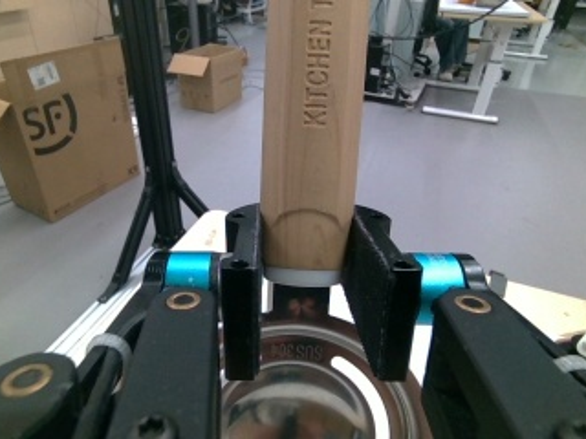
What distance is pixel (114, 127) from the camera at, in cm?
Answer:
171 cm
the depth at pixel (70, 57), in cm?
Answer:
140 cm
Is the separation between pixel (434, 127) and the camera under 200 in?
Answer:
Yes
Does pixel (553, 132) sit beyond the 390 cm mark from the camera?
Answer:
No
